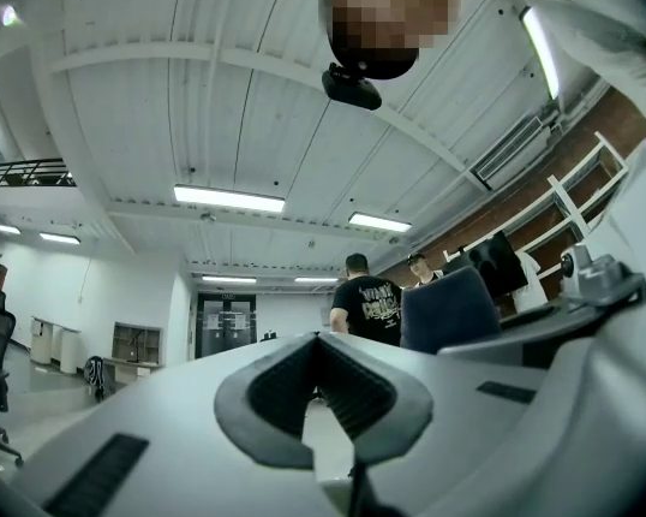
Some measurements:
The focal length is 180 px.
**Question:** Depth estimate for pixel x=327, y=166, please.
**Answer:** 1.99m

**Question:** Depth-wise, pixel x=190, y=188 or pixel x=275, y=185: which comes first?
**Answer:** pixel x=190, y=188

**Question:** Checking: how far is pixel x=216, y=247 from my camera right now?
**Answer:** 3.22m

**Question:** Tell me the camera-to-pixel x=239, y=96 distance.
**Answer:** 1.11m

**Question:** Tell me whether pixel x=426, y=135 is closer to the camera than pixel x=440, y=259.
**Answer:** yep

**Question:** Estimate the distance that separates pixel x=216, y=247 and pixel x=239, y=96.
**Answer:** 2.78m

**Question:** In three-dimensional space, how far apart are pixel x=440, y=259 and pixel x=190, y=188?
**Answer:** 4.26m

